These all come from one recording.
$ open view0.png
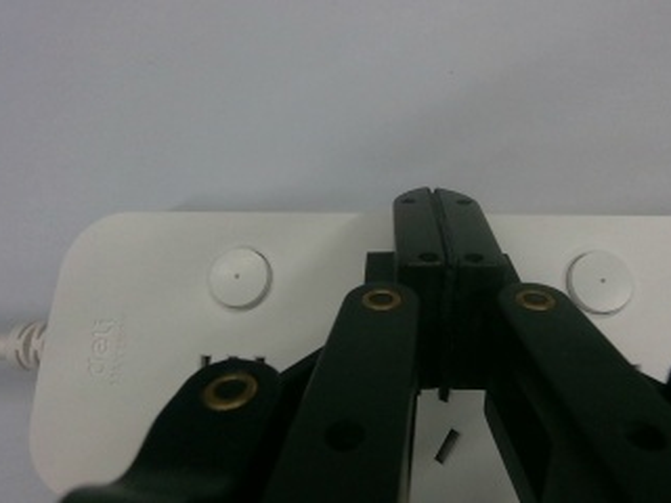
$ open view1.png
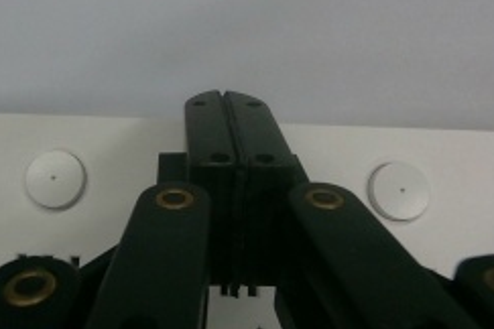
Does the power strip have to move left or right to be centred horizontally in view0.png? Right.
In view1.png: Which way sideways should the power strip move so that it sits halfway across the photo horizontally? Left.
